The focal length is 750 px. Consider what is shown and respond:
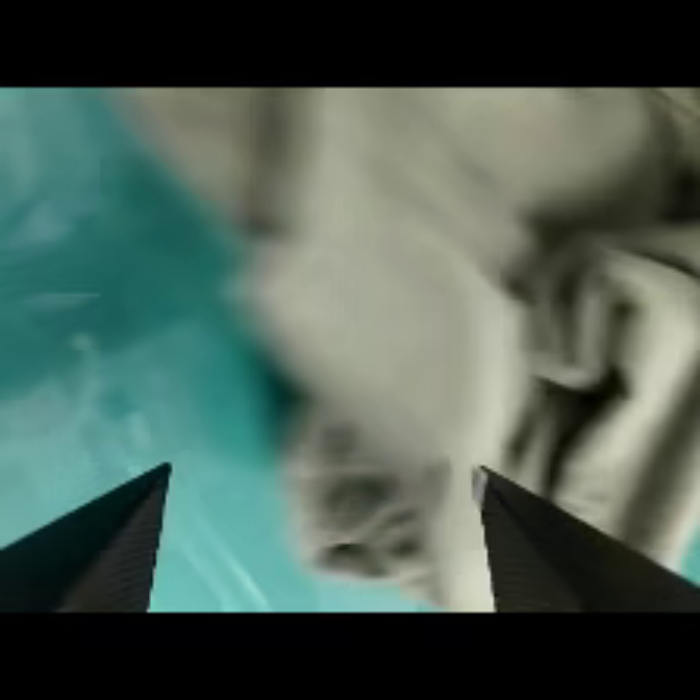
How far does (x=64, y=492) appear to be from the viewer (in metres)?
0.199

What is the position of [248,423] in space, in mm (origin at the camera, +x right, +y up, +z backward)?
(-23, -18, -219)

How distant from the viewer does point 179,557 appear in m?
0.224

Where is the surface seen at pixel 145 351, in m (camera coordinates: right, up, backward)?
(-0.047, 0.003, -0.197)

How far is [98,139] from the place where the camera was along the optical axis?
6.83 inches

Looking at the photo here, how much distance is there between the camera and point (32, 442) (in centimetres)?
19.1

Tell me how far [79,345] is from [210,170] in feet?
0.179

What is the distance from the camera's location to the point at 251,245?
197 mm

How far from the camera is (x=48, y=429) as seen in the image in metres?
0.191

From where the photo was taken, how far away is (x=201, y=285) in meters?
0.198

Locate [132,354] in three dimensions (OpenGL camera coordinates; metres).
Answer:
(-0.050, 0.002, -0.196)

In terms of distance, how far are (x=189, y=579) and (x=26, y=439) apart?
70 millimetres

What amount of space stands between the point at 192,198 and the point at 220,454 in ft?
0.245

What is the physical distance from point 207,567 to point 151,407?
0.058 metres

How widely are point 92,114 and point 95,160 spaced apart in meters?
0.010

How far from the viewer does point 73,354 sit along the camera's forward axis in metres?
0.188

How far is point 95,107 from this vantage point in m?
0.171
